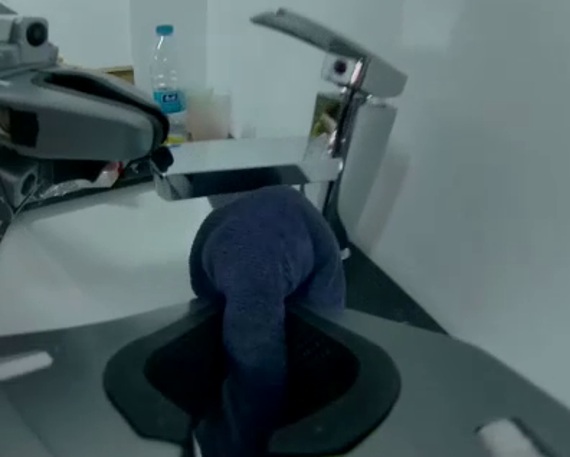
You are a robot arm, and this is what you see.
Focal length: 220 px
Tell me the distance between the camera and the spot at pixel (351, 179). Measure in cm.
14.7
Find the distance between the spot at pixel (218, 270) and the camera. Measure in cm.
9.6
what depth is the spot at pixel (133, 224) at
Measure in cm.
21.7
